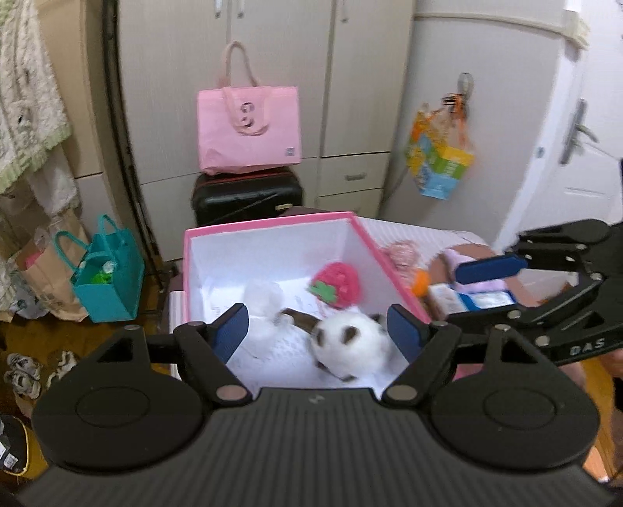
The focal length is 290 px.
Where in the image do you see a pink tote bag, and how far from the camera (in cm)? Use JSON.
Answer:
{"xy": [249, 129], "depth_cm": 81.7}

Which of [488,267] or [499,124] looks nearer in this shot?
[488,267]

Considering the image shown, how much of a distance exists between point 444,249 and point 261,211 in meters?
0.579

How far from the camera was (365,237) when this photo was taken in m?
0.339

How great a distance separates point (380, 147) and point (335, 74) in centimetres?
39.8

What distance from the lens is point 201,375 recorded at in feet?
0.215

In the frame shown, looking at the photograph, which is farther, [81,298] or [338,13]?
[338,13]

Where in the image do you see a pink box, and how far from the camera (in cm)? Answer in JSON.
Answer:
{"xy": [269, 224], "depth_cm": 33.5}

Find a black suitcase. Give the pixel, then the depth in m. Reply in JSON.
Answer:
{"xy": [249, 195], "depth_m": 0.851}

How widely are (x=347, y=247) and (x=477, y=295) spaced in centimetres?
21.9

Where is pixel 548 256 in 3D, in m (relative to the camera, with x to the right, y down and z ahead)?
(0.172, 0.011, 0.163)

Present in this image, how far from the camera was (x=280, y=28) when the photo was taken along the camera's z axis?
0.741 m

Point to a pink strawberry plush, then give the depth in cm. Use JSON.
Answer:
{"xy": [337, 285], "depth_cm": 35.8}

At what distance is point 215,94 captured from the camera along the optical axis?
76.1cm

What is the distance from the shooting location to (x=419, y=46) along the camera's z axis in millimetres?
921

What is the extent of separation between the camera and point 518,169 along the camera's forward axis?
0.646m

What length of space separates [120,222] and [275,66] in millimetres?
877

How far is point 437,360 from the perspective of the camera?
74mm

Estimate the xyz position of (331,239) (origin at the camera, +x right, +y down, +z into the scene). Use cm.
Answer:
(2.2, -0.3, 37.8)

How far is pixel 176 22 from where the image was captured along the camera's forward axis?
0.602 meters

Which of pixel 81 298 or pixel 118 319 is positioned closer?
pixel 81 298

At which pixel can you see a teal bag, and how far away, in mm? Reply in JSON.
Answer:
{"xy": [109, 273], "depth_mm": 776}
